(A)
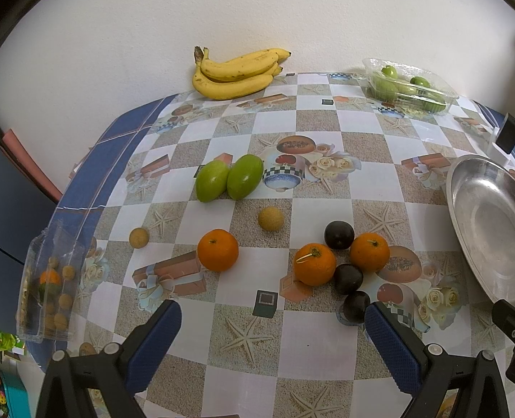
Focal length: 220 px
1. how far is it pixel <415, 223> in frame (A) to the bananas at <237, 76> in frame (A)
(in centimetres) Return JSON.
{"estimate_cm": 40.6}
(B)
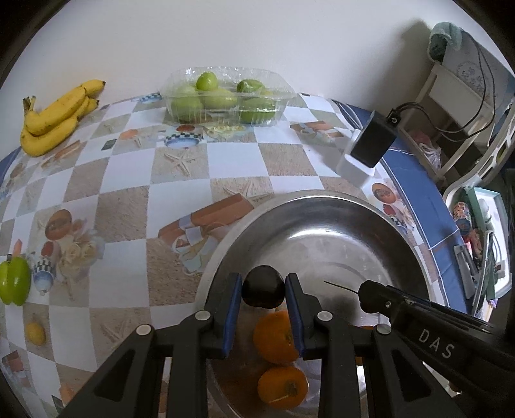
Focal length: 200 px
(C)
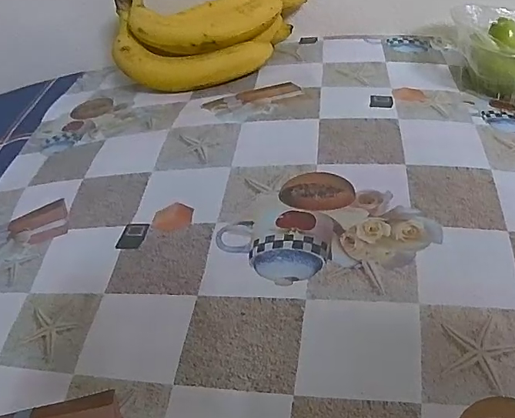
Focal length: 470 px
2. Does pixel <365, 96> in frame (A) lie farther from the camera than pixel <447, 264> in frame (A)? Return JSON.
{"estimate": true}
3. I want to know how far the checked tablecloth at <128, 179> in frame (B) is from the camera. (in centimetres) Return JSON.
{"estimate_cm": 18.3}
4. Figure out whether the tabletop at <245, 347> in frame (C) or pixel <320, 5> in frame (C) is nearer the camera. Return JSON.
{"estimate": "tabletop at <245, 347> in frame (C)"}
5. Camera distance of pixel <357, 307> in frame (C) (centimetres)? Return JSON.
{"estimate_cm": 26.3}
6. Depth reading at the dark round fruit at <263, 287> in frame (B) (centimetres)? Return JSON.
{"estimate_cm": 11.9}
